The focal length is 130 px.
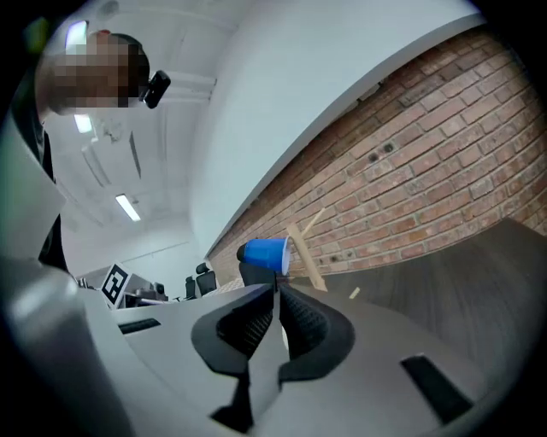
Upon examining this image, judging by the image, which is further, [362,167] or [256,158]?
[256,158]

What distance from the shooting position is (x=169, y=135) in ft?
4.819

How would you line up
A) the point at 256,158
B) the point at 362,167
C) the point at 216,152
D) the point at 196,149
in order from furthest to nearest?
the point at 196,149 > the point at 216,152 > the point at 256,158 > the point at 362,167

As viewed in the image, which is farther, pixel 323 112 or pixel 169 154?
pixel 169 154

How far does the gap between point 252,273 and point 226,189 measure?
793mm

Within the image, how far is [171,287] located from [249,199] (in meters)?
3.863

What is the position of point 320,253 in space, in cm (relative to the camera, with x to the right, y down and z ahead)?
(25.4, 19.7, 71.9)

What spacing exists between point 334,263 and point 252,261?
58.5cm

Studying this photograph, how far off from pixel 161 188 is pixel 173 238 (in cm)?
165.9

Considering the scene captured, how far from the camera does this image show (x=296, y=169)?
707 millimetres

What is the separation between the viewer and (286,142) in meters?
0.546

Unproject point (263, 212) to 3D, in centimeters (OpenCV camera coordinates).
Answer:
(-10.1, -6.4, 102.0)

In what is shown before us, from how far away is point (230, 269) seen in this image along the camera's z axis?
2091 mm

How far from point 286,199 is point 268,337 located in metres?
0.718

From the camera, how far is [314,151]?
598 mm

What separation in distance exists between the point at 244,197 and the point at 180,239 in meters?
3.716

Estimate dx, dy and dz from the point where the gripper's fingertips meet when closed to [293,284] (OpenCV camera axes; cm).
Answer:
(12.0, 37.3, 69.0)

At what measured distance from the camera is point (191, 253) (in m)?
3.430

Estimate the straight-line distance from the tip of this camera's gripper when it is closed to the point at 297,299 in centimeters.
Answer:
3.4

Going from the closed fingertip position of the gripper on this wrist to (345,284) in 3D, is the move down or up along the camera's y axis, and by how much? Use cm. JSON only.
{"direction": "down", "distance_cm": 23.9}

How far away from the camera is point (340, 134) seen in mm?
484

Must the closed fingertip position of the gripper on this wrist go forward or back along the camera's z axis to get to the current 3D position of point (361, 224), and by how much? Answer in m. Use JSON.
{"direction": "forward", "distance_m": 0.411}

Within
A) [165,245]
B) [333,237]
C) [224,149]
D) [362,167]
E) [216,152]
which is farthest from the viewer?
[165,245]

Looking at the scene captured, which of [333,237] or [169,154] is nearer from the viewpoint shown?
[333,237]

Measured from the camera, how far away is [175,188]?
2.619 metres

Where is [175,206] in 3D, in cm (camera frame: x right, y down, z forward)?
(-295.8, -41.4, 323.0)

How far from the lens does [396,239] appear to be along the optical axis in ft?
1.370
